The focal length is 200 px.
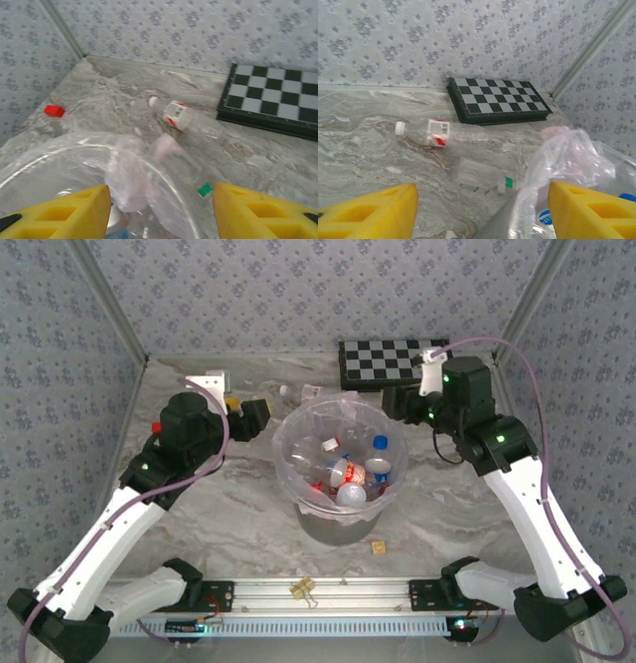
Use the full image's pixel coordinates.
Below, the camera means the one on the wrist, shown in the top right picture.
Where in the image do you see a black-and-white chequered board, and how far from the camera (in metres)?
(499, 100), 0.658 metres

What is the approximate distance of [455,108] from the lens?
0.606 metres

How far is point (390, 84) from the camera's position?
59.8 cm

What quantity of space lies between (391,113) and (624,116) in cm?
77.3

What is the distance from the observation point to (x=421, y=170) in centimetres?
44.3

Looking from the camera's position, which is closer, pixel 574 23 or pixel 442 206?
pixel 442 206

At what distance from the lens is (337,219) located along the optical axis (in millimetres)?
62

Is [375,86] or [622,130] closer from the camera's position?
[375,86]

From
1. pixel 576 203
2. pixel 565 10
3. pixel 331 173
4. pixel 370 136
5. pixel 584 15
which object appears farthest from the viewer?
pixel 584 15

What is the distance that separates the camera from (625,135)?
68.9 centimetres

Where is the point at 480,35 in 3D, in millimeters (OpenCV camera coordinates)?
(4, -251, 579)

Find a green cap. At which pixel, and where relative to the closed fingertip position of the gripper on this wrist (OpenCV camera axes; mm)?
(508, 183), offset (66, 109, 351)

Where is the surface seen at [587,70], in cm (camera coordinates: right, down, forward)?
(44.7, -20.5, 80.3)

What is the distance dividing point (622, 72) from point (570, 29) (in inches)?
9.45

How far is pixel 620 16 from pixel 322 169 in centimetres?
97.0

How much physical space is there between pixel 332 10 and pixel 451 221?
0.508m

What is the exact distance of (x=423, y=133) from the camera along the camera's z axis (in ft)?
1.470

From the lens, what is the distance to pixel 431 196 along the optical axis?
16.24 inches

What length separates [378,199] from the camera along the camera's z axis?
7.3 centimetres
